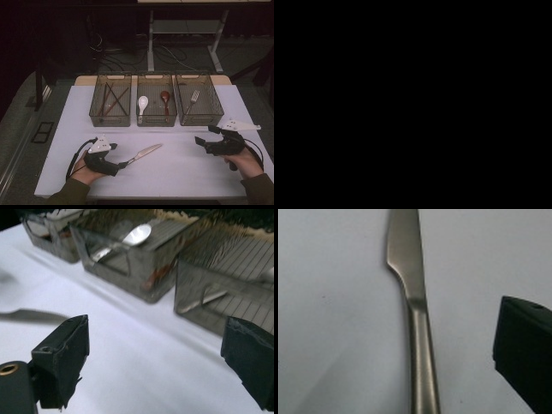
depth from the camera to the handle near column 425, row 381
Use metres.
0.132 m
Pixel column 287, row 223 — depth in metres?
0.169 m
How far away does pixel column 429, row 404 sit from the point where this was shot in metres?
0.126 m
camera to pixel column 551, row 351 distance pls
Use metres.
0.081 m
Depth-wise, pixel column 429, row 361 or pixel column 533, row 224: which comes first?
pixel column 429, row 361
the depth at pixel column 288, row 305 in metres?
0.140 m
